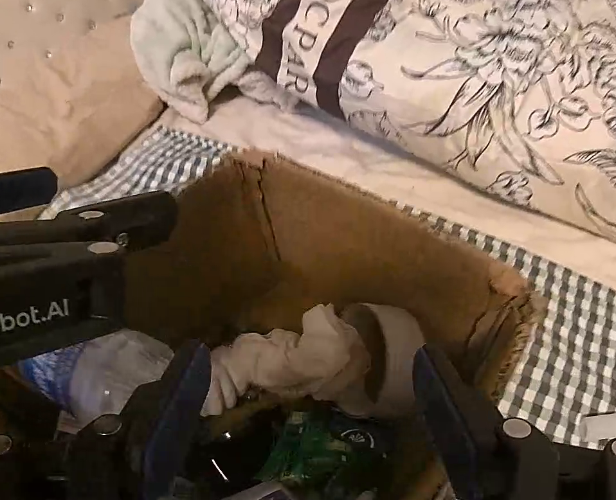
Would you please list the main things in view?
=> There is an open cardboard box holding a plastic bottle, a crumpled pale cloth, a round tape-like roll and a green packet, with checked fabric, a floral-patterned pillow, a pale green fuzzy cloth and black gripper parts around it.
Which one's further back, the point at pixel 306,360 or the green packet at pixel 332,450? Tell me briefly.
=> The point at pixel 306,360.
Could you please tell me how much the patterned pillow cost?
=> Sorry, the photo can't show that.
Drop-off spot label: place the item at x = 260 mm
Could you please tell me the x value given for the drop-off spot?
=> The drop-off spot's x value is 260 mm.
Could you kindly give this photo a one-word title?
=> Clutter
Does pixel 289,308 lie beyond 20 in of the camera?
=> No.
